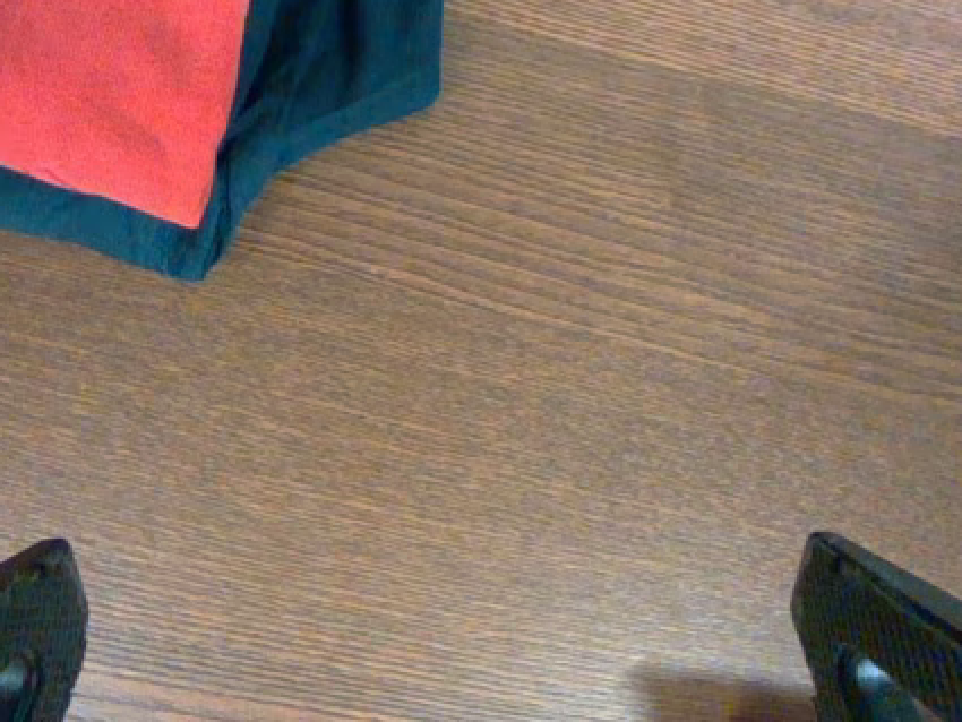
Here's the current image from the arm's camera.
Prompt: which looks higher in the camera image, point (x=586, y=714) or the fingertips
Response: The fingertips

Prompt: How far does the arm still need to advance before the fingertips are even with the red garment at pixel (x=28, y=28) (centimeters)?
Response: 10.1 centimeters

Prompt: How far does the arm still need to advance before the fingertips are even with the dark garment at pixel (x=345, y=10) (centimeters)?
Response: 20.2 centimeters

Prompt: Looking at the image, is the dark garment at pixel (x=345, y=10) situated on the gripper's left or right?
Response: Left

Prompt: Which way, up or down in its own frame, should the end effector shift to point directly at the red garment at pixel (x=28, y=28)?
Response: Up

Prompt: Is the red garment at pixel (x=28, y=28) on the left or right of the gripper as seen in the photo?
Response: Left

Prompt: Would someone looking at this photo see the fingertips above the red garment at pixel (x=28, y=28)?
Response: No

